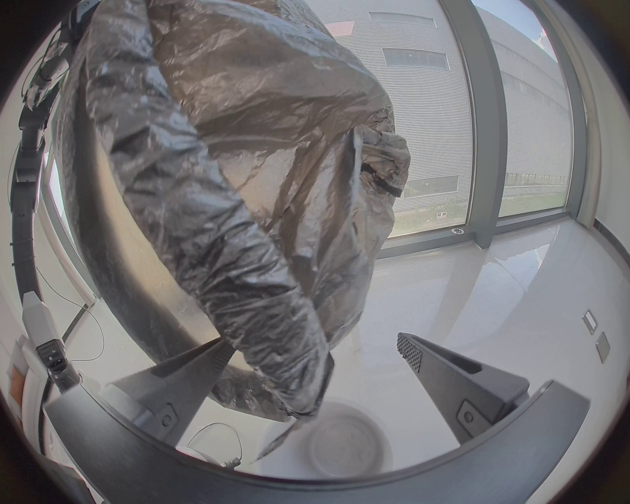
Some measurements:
Would the spot at x=381, y=346 be more than 30 cm from the camera in this shot? Reply YES or NO. Answer: YES.
The spot at x=356, y=404 — depth? Answer: 36.7 cm.
Could you check which is nearer to the camera, the spot at x=428, y=246 or the spot at x=416, y=128? Answer: The spot at x=416, y=128.
Which one is farther, camera-wise: the spot at x=374, y=377 or the spot at x=449, y=159? Answer: The spot at x=449, y=159.
Checking: how far is the spot at x=387, y=303 from my camera right now? Answer: 62.7 cm.
